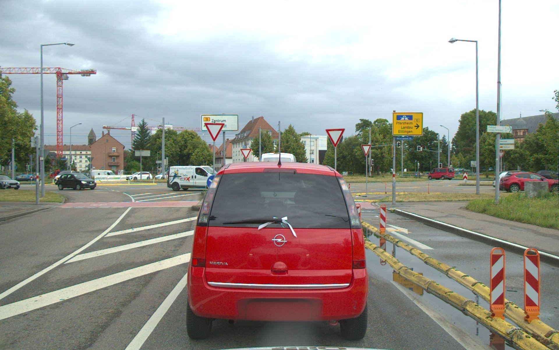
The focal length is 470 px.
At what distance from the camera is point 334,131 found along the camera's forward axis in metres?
19.2

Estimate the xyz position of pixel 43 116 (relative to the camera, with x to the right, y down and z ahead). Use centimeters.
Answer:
(-1582, -349, 3095)

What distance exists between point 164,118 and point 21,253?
198 ft

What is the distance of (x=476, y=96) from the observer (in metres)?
30.5

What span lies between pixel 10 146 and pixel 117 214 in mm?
20218

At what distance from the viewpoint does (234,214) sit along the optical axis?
4.00 meters

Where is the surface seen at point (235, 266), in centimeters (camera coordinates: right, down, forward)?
(-41, 74, 390)

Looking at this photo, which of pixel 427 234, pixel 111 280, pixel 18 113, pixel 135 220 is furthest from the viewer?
pixel 18 113

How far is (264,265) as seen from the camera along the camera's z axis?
3864 millimetres

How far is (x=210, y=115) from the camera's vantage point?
23050mm

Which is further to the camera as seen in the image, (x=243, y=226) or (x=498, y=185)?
(x=498, y=185)

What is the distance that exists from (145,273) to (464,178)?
4523 centimetres

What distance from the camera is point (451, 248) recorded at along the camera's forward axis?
402 inches

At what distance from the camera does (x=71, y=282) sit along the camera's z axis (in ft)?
22.2

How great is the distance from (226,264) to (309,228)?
75 cm

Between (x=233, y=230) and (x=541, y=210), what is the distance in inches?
527

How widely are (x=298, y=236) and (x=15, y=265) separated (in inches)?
256

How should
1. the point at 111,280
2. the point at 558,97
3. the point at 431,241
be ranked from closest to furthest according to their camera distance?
1. the point at 111,280
2. the point at 431,241
3. the point at 558,97

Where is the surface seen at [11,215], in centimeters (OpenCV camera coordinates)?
(-1033, 158, 1782)

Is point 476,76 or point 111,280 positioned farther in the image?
point 476,76

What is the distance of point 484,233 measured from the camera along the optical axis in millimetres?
11633

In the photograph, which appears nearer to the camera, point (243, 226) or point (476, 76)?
point (243, 226)

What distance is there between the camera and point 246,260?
392 cm
